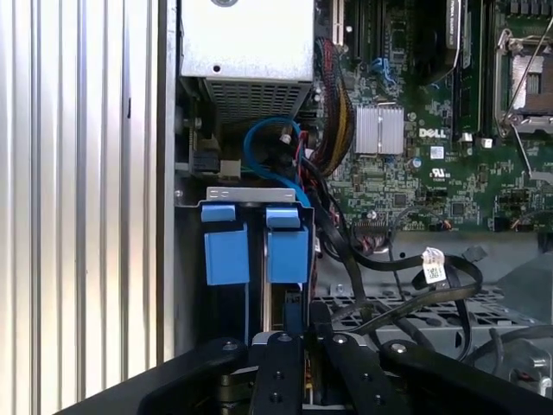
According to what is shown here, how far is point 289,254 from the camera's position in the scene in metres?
0.172

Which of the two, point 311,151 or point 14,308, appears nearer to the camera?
point 311,151

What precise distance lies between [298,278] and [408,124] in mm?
213

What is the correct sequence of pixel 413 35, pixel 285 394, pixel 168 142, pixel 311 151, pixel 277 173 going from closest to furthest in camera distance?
pixel 285 394
pixel 168 142
pixel 277 173
pixel 311 151
pixel 413 35

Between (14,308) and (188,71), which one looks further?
(14,308)

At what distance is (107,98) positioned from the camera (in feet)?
1.034

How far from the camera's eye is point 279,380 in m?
0.089

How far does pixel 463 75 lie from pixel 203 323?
1.010 ft

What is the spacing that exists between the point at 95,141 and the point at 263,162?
173 mm

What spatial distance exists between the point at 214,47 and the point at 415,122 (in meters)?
0.222

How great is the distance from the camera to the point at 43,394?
315 millimetres

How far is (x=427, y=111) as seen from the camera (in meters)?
0.315

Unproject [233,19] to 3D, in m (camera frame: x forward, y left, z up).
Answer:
(0.158, 0.020, 0.089)

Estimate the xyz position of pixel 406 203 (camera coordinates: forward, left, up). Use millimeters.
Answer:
(317, -120, 7)

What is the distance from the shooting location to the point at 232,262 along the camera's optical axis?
0.557ft

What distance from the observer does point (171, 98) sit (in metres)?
0.152

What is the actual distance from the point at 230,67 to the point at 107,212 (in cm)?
22.0

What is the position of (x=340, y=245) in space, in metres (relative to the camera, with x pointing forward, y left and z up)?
(0.206, -0.038, -0.021)

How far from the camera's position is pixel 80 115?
1.028 feet

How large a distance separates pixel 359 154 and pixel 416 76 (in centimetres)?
8.2

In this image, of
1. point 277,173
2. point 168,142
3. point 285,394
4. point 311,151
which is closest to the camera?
point 285,394

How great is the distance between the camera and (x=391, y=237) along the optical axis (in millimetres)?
320
